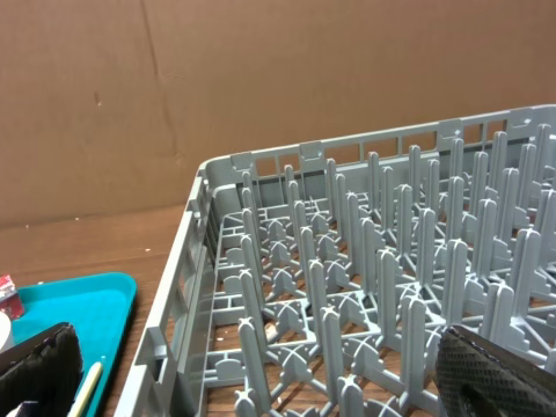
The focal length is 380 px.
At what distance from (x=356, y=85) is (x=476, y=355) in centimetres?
53.6

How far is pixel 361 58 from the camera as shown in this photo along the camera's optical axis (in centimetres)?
55.0

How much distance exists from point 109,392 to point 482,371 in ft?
1.077

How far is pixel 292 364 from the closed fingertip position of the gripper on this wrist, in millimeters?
217

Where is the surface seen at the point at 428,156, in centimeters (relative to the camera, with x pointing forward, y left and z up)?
(46.4, -18.1, 6.3)

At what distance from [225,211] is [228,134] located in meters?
0.149

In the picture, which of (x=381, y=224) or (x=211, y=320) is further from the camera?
(x=381, y=224)

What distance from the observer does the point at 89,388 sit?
309 mm

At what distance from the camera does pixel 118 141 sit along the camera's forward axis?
591 mm

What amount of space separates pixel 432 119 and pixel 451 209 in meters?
0.251

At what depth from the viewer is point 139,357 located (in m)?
0.197

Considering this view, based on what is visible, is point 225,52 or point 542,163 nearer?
point 542,163

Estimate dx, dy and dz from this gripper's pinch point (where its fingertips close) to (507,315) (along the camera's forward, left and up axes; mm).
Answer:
(167, -161, -38)

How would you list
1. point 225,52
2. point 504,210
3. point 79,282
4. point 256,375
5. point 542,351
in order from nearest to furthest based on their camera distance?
point 256,375, point 542,351, point 504,210, point 79,282, point 225,52

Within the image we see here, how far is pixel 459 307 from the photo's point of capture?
1.000 ft

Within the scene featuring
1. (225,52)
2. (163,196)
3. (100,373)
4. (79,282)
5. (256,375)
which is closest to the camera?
(256,375)

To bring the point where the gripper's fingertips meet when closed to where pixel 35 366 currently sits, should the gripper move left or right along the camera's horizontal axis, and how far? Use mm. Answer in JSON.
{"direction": "left", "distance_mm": 45}

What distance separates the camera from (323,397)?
283 millimetres

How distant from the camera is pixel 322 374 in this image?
29.6 cm

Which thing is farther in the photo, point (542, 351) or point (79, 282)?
point (79, 282)

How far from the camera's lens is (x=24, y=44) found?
52.2cm

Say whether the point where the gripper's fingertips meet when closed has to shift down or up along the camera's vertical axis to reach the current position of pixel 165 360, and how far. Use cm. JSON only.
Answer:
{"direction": "down", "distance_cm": 5.6}

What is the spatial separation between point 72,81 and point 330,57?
388 mm

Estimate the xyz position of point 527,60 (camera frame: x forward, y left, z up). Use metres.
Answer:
(0.557, -0.359, 0.213)

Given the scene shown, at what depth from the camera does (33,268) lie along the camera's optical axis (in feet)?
1.700

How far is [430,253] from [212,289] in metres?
0.212

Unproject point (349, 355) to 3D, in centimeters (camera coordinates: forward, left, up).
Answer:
(29.8, -5.5, -11.5)
